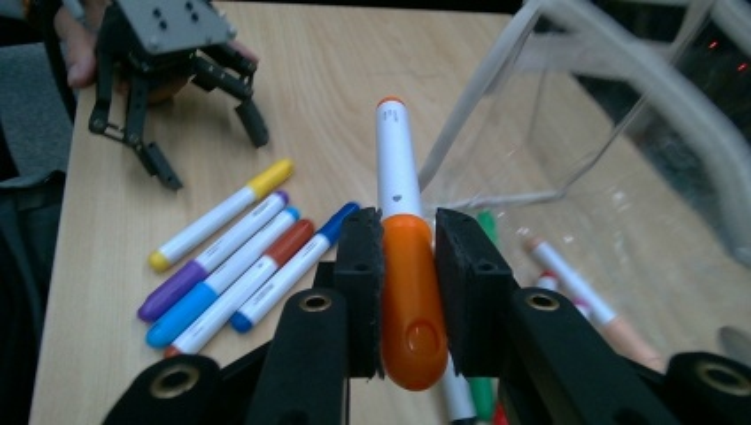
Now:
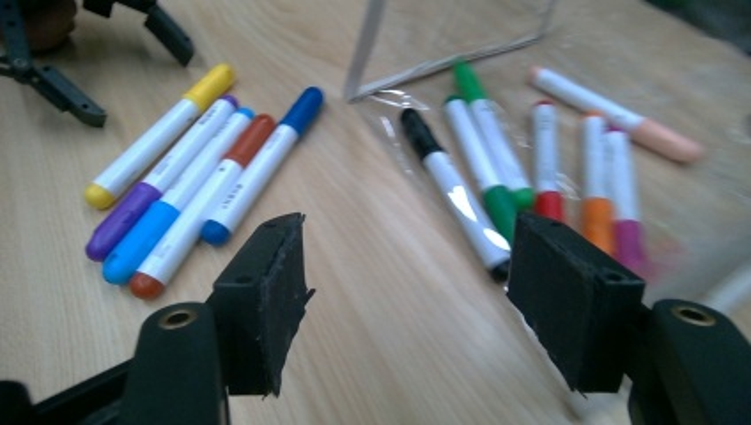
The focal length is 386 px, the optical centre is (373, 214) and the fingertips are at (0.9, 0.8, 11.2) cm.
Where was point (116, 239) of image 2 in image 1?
[163, 309]
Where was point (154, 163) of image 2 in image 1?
[209, 241]
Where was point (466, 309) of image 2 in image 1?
out of view
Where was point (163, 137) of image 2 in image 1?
[222, 219]
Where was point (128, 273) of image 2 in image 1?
[165, 342]
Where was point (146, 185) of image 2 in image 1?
[197, 264]
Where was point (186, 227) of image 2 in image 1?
[220, 313]
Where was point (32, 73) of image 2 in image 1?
[139, 144]
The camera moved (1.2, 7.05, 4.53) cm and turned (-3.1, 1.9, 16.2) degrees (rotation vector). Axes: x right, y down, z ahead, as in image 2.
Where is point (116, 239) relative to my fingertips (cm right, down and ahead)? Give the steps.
Same point in image 1: (163, 309)
Lens distortion: small
Without the rotation = (163, 309) rotated by (3.1, -1.9, -16.2) degrees = (182, 345)
Disparity in y = 345 - 239 = 106 px
Pixels from centre = 345 - 214 = 131 px
Depth = (focal length · move down - pixels from centre · move ahead) / disparity = (386 · 7.05 - 131 · 4.53) / 106 = (2721.3 - 593.43) / 106 = 2127.87 / 106 = 20.1 cm
Right of the camera ≈ -13.6 cm
Down from the camera ≈ 1.4 cm
Offset = (right, down, depth) - fingertips = (-13.6, 1.4, 20.1) - (0.9, 0.8, 11.2) = (-14.5, 0.6, 8.9) cm
Between the fingers? no
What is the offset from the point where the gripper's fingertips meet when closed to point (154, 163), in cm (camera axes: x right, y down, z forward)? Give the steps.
Same point in image 1: (209, 241)
Lens distortion: small
Without the rotation = (209, 241) rotated by (3.1, -1.9, -16.2) degrees = (206, 267)
Disparity in y = 267 - 163 = 104 px
Pixels from centre = 267 - 214 = 53 px
Depth = (focal length · move down - pixels from centre · move ahead) / disparity = (386 · 7.05 - 53 · 4.53) / 104 = (2721.3 - 240.09) / 104 = 2481.21 / 104 = 23.9 cm
Right of the camera = (x - centre x) · depth / focal length = (154 - 373) · 23.9 / 386 = -13.6 cm
Down from the camera = (y - centre y) · depth / focal length = (163 - 214) · 23.9 / 386 = -3.2 cm
Offset = (right, down, depth) - fingertips = (-13.6, -3.2, 23.9) - (0.9, 0.8, 11.2) = (-14.5, -4.0, 12.7) cm
Between the fingers? no
